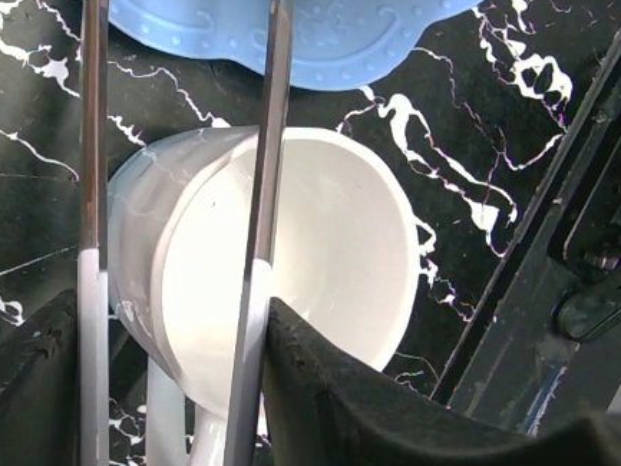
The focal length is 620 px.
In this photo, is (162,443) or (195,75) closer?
(162,443)

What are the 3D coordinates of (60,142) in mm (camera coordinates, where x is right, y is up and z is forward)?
(-93, 34, 219)

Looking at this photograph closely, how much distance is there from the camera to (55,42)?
0.213 m

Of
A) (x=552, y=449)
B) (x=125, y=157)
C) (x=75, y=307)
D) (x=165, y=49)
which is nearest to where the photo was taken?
(x=552, y=449)

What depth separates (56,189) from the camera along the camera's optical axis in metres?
0.221

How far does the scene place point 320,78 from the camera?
25.3cm

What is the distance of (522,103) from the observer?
0.342 m

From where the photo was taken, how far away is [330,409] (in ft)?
0.275

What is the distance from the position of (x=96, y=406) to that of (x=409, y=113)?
0.222 metres

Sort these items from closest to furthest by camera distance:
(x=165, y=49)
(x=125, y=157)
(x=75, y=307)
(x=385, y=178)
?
(x=75, y=307) → (x=385, y=178) → (x=165, y=49) → (x=125, y=157)

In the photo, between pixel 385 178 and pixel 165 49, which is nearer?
pixel 385 178

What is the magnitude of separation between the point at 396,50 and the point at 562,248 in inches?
6.43

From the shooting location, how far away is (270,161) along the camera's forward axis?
0.137 metres

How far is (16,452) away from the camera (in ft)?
0.259

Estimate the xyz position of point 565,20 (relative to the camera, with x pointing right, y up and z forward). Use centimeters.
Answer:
(12.8, 10.9, 34.9)

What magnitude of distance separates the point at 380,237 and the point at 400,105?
118 mm

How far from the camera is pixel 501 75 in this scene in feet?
1.088

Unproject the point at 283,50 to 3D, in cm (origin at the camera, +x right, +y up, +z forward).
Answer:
(-0.7, 4.3, 14.8)

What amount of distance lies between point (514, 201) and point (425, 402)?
28.3 centimetres

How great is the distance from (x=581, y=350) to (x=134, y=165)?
301mm

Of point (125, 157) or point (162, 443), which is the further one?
point (125, 157)

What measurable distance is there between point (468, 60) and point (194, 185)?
206 mm

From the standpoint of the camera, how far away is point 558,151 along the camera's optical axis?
1.187ft
